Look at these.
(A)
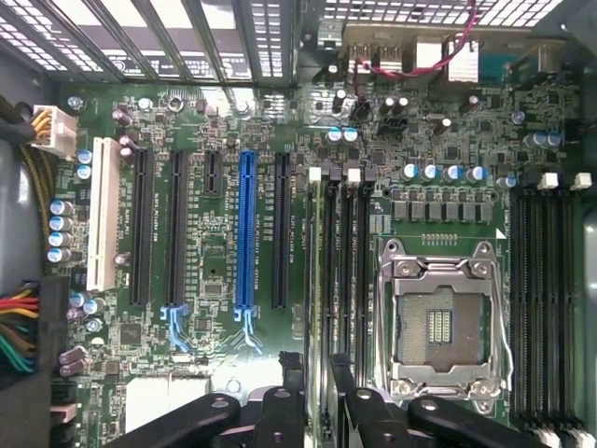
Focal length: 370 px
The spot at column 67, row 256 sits 0.21 m from the camera.
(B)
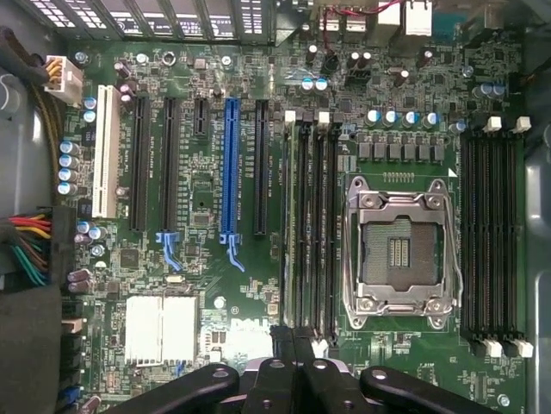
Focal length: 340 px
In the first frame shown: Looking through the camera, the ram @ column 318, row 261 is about 0.22 m away.
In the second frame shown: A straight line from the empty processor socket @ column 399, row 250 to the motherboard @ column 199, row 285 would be 0.14 m long.
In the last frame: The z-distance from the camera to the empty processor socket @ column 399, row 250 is 0.23 m.
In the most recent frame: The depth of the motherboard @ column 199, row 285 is 0.23 m.
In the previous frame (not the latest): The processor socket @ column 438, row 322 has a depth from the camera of 0.22 m.
